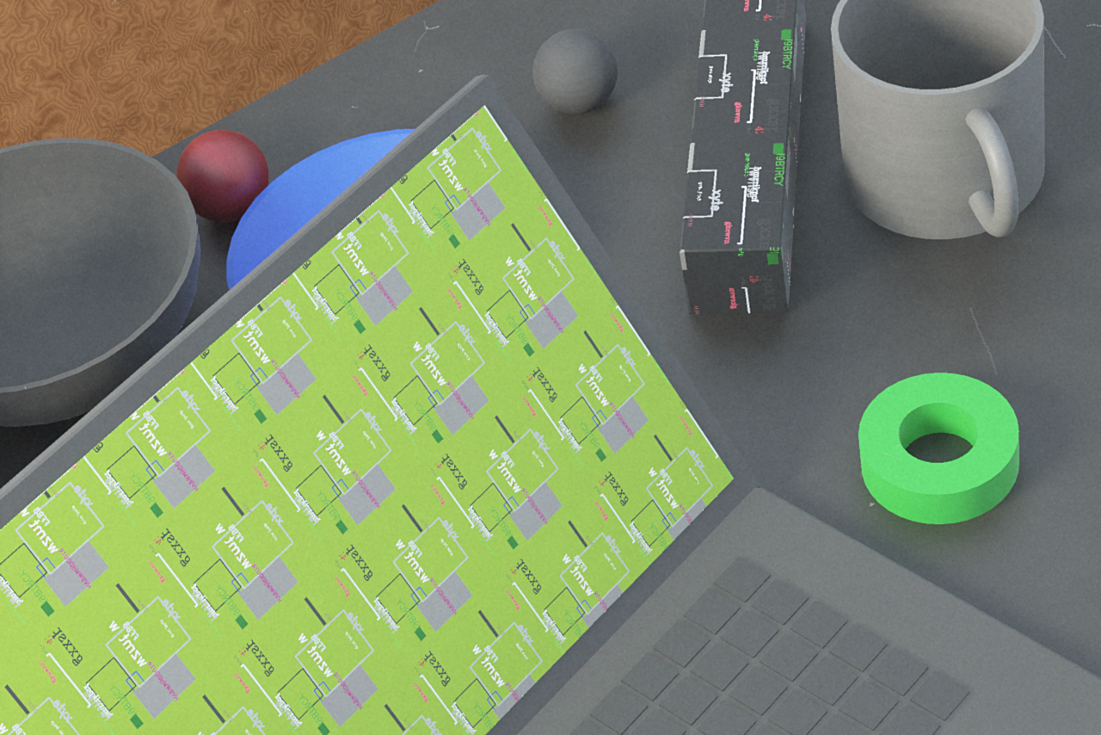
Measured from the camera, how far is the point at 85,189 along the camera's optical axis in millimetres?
1221

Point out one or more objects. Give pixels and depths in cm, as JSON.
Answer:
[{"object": "ball", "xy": [575, 71], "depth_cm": 122.9}]

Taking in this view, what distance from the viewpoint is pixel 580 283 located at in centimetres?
103.3

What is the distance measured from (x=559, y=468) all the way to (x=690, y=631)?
0.08 meters

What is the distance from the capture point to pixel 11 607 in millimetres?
906

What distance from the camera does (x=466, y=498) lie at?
1004mm

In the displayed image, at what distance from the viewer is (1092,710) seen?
0.98 m

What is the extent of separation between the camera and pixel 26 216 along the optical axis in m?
1.23

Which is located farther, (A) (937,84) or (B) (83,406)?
(A) (937,84)

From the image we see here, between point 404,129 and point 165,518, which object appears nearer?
point 165,518

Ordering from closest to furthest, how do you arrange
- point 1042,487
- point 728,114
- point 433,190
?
point 433,190 → point 1042,487 → point 728,114

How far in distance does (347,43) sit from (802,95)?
1.708 ft

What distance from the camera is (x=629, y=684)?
102.1 centimetres

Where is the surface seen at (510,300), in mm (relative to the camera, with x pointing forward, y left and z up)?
(1016, 15, 26)

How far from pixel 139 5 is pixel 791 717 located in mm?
758

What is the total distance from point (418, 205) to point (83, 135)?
2.198 ft

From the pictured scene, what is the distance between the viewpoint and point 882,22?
118.3cm

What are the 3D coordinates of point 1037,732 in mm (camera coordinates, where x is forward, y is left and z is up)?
(981, -180, -135)
